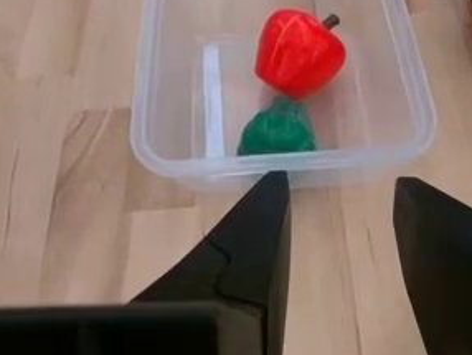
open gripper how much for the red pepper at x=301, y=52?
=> About 5.8 cm.
